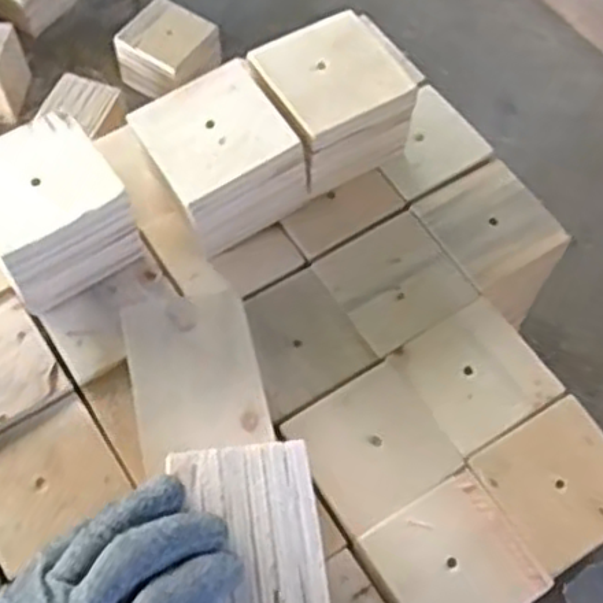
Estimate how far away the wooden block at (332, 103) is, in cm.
64.5
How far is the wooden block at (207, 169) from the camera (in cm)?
61.9
